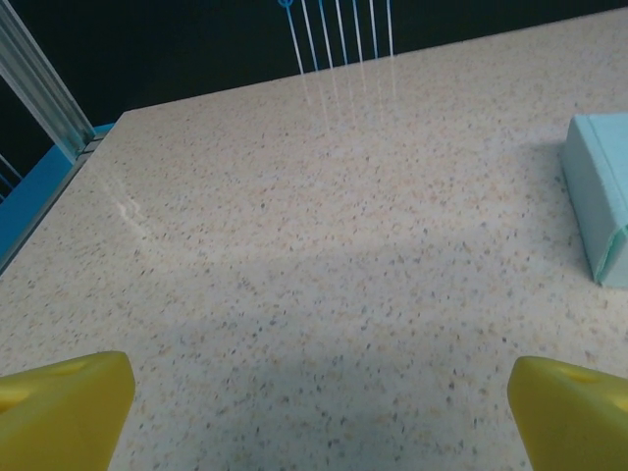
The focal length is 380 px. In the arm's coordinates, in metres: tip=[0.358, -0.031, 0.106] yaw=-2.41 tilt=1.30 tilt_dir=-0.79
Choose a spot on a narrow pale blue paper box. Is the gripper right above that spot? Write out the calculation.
Narrow pale blue paper box: at (594, 157)
Spot straight below the gripper: below the picture
Gap right in the picture ≈ 0.143 m
Gap up in the picture ≈ 0.139 m
Picture right, in the arm's axes = (cos(yaw), sin(yaw)) = (cos(-2.41), sin(-2.41)) = (-0.744, -0.668)
Picture up, in the arm's axes = (-sin(yaw), cos(yaw)) = (0.668, -0.744)
Move = gap right × picture right + gap up × picture up = 0.143 × (-0.744, -0.668) + 0.139 × (0.668, -0.744) = (-0.014, -0.199) m
Target = tip + move = (0.358, -0.031) + (-0.014, -0.199) = (0.344, -0.230) m
Length of the move = √((-0.014)² + (-0.199)²) = 0.199 m
Lined up (within 0.02 m)? 0.199 ≥ 0.02, so no
